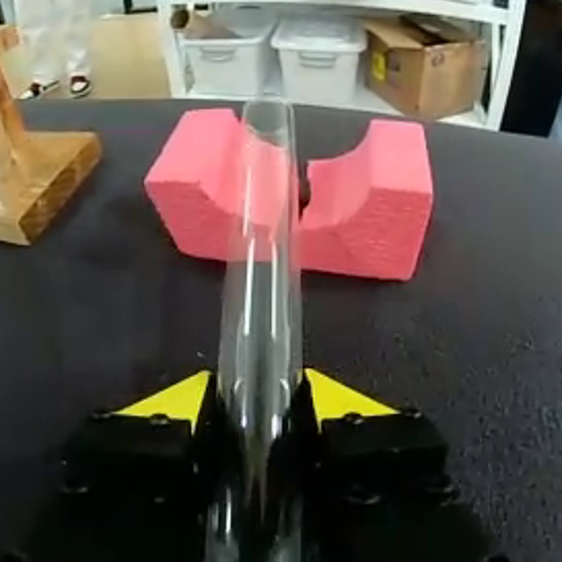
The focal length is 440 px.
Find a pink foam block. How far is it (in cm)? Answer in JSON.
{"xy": [371, 196], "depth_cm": 12.4}
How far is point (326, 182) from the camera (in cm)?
15.1
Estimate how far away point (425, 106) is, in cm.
131.6
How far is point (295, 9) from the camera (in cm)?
152.8
